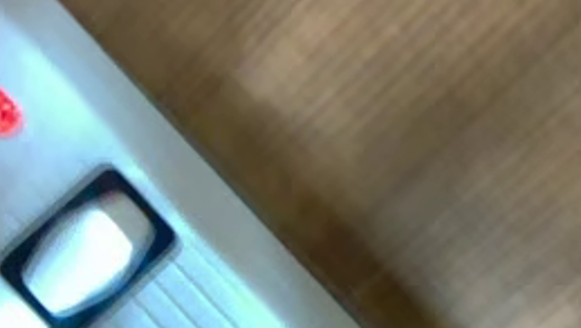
- Can you tell how far the spot at (140, 302) is from the camera? [centimeters]
- 10.8 centimeters.
- Between the spot at (440, 219) and the spot at (371, 153), how far is it? [centimeters]
- 1.5 centimeters.
- Can you measure the spot at (151, 281) to the spot at (232, 75)? [centimeters]
- 3.4 centimeters.
- Camera-to-spot at (371, 153) range? [centimeters]
- 11.6 centimeters.
- Give me the depth of the spot at (232, 75). [centimeters]
- 12.0 centimeters.
- Camera-to-spot at (77, 272) range? [centimeters]
- 10.7 centimeters.
- How far away does the spot at (440, 219) sit from the point where this was shot? [centimeters]
- 11.5 centimeters.
